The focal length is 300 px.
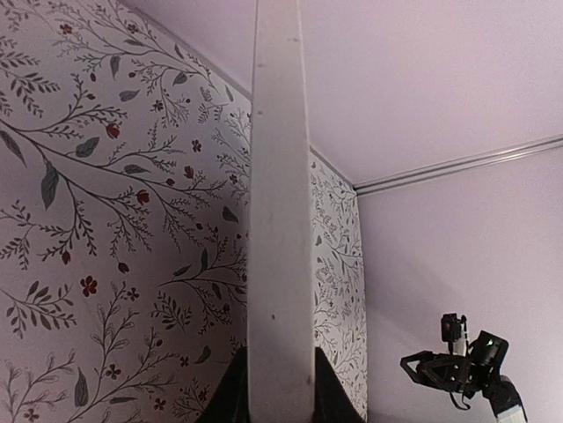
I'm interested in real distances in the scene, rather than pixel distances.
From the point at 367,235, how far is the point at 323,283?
0.359 metres

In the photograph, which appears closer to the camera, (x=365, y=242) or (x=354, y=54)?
(x=354, y=54)

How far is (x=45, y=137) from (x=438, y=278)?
2.831ft

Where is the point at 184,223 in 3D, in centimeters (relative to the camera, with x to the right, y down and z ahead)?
(-10.5, 1.8, 32.2)

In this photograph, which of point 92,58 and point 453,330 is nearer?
point 92,58

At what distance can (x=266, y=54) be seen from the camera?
0.292 feet

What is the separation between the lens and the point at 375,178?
2.832 ft

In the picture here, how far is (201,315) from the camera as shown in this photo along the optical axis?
0.313 meters

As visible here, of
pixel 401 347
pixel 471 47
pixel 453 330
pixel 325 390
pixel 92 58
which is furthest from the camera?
pixel 401 347

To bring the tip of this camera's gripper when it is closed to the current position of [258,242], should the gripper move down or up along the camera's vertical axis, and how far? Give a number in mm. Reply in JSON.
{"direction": "up", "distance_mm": 43}

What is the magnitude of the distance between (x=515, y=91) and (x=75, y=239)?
0.759 m

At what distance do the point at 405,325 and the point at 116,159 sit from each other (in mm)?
780

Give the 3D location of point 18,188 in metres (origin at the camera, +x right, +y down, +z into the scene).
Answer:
(-0.205, -0.015, 0.175)

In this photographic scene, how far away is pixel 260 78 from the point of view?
8.6cm

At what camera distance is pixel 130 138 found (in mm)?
279

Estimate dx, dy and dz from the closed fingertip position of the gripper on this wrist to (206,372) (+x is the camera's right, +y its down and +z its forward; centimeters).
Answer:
(-8.2, 13.3, 20.2)

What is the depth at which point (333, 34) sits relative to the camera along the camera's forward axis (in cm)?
38.5

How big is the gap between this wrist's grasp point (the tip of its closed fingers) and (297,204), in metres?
0.056

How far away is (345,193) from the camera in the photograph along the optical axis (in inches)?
30.90

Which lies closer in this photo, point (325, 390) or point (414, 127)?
point (325, 390)

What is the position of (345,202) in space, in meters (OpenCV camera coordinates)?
(0.174, -0.013, 0.772)

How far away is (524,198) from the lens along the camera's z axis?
637mm

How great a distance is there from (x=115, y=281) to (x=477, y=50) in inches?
23.70

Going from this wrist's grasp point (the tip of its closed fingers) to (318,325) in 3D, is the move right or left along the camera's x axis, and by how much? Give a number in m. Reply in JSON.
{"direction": "right", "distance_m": 0.072}

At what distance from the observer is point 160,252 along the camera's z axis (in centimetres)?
28.7

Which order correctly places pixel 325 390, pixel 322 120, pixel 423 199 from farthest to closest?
pixel 423 199
pixel 322 120
pixel 325 390

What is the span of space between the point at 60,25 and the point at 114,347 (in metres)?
0.319
